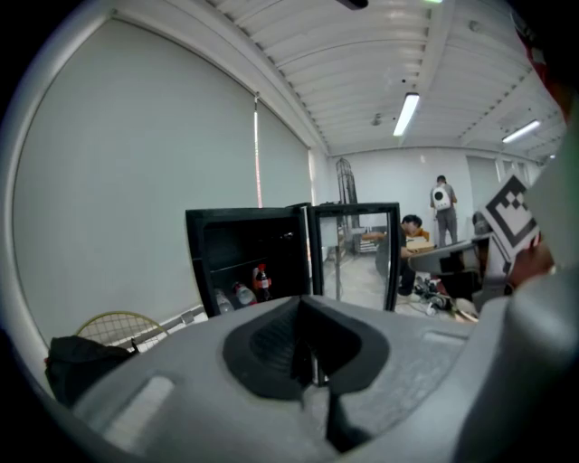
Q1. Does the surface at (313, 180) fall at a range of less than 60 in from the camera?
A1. no

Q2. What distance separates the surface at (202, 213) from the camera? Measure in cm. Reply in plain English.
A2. The estimated depth of the surface at (202, 213) from the camera is 27.8 cm.

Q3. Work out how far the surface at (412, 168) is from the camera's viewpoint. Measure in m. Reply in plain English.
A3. The surface at (412, 168) is at a depth of 2.463 m.

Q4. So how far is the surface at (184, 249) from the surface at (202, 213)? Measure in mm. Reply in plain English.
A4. The straight-line distance between the surface at (184, 249) and the surface at (202, 213) is 656 mm.

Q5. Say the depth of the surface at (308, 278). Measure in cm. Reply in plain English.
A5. In camera coordinates, the surface at (308, 278) has a depth of 50.9 cm.

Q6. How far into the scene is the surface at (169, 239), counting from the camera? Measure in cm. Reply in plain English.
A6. In camera coordinates, the surface at (169, 239) has a depth of 62.6 cm.

